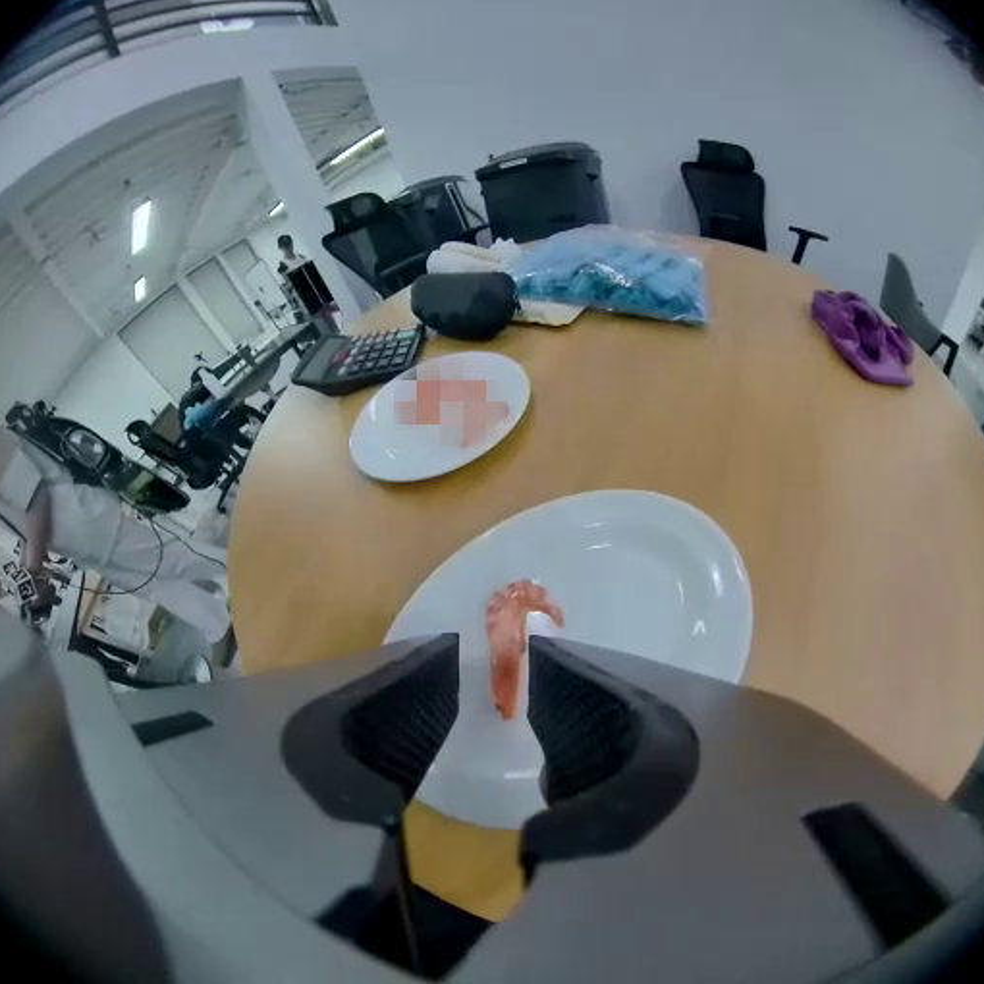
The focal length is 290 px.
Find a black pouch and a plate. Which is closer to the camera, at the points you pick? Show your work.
Black pouch: at (462, 305), depth ≈ 25.5 cm
Plate: at (450, 410), depth ≈ 22.5 cm
Depths: 22.5 < 25.5
Closer to the camera: plate
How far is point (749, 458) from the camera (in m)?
0.146
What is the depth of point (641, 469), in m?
0.160
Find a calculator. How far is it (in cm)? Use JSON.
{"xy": [342, 365], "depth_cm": 29.4}
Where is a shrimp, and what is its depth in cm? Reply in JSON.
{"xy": [518, 599], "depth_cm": 12.5}
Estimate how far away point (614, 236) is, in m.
0.310
